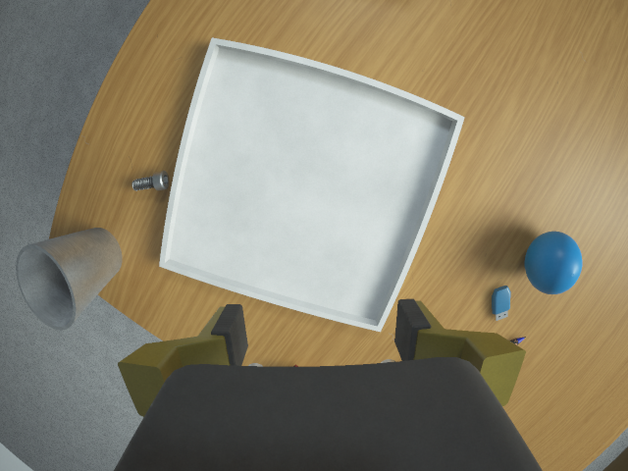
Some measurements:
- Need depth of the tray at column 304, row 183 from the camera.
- 23.9 centimetres
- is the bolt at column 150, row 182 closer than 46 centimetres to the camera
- yes
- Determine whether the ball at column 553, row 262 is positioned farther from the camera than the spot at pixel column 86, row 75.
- no
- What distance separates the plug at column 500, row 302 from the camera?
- 26.2 centimetres
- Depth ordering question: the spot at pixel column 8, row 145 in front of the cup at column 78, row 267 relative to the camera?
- no
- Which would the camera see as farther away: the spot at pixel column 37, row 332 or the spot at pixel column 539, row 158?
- the spot at pixel column 37, row 332
